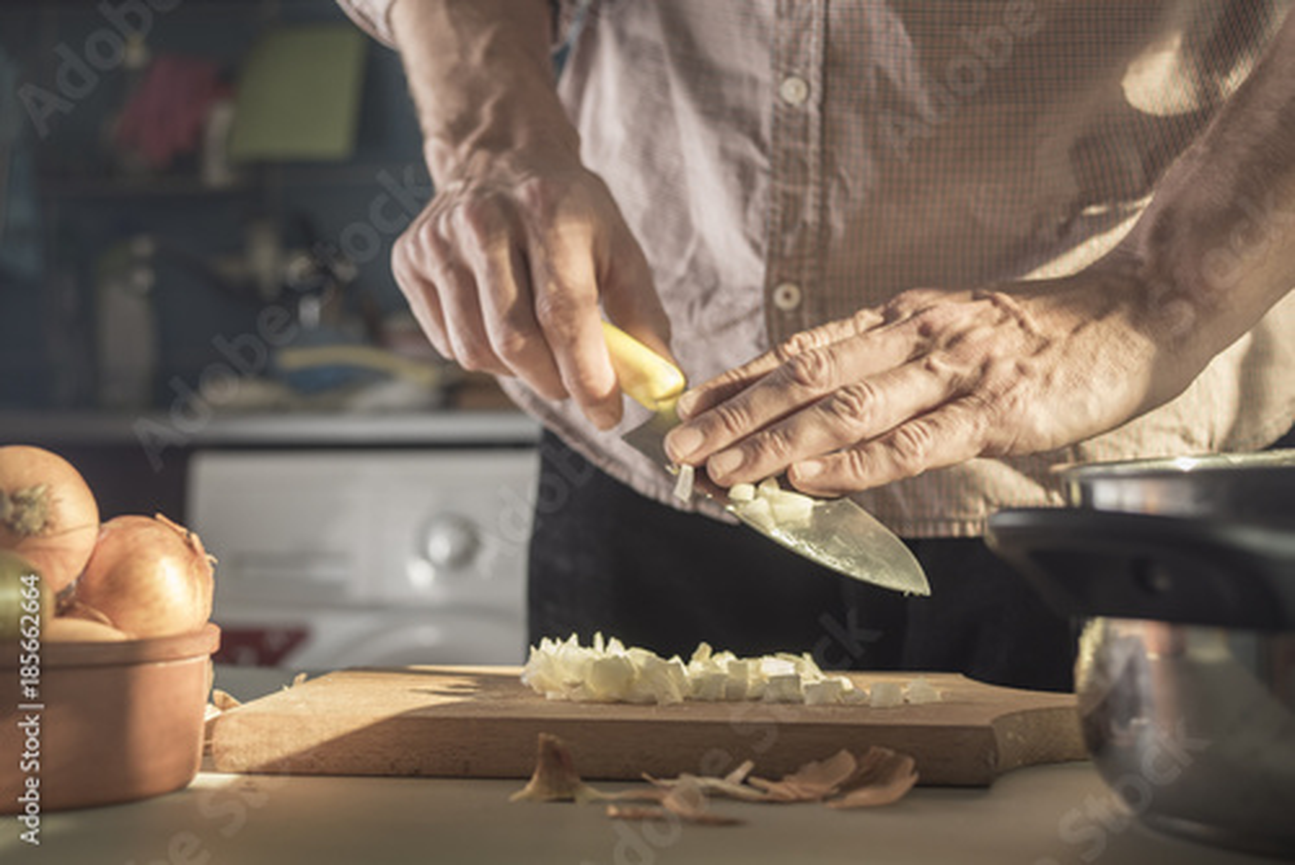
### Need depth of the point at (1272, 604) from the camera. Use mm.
677mm.

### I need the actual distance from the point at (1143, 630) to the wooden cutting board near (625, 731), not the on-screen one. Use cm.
approx 23.3cm

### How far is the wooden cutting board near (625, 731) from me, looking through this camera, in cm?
Looks like 85.3cm.

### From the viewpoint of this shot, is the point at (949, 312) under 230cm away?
yes

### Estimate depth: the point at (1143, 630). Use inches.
It's roughly 28.1in from the lens.

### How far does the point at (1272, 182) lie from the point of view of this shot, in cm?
It's about 92.3cm away.

